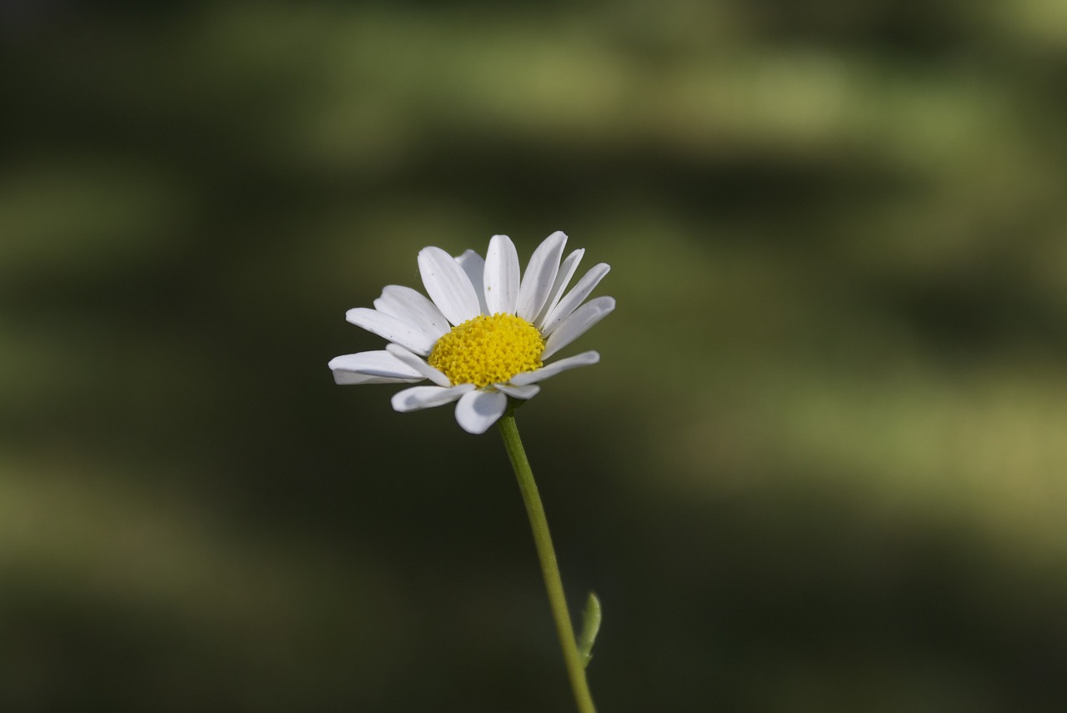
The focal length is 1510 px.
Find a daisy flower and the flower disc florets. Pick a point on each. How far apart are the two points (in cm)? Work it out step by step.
Daisy flower: pixel (477, 330), depth ≈ 14.4 cm
Flower disc florets: pixel (488, 350), depth ≈ 14.1 cm
Offset across the image ≈ 0.2 cm
Depth offset = 14.4 − 14.1 = 0.3 cm
Total distance = √(offset across the image² + depth offset²) = √(0.2² + 0.3²) = 0.4 cm
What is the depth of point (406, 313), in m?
0.150
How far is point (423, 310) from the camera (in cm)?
15.1
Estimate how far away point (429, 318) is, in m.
0.150
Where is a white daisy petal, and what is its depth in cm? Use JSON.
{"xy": [372, 369], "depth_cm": 13.4}
